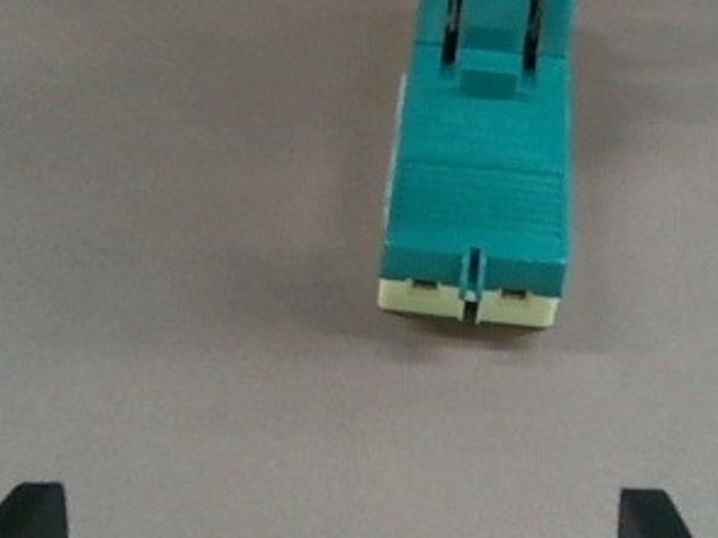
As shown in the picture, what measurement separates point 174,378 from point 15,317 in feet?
0.14

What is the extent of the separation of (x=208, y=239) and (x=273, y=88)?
5.9 cm

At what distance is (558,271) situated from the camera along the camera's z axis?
8.50 inches

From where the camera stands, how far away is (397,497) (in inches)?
8.32

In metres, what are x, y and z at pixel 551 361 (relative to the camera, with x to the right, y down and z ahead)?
(0.047, 0.022, 0.230)

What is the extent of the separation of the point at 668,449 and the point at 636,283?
0.05 m

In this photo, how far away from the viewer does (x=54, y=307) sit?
0.784ft

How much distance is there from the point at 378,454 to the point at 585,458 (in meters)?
0.05

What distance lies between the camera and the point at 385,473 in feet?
0.70

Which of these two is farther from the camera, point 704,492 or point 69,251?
point 69,251

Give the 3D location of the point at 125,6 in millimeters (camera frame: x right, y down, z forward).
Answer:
(-76, -86, 306)

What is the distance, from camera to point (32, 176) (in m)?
0.26

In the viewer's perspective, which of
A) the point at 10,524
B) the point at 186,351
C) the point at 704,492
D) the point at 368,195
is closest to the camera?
the point at 10,524

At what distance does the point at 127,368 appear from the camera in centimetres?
23.0

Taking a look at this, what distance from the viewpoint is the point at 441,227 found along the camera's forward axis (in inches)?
8.62

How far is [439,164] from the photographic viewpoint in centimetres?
22.8

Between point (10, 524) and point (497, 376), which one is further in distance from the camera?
point (497, 376)

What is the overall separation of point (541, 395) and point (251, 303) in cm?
7.5

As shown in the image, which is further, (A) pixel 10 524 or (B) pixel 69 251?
(B) pixel 69 251

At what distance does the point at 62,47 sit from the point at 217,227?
0.295 feet

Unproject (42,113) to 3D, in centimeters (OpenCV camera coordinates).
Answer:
(-9.3, -4.6, 27.7)

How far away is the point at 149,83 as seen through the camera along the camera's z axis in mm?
285

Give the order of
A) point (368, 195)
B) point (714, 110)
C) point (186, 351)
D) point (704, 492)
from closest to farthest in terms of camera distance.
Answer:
point (704, 492), point (186, 351), point (368, 195), point (714, 110)
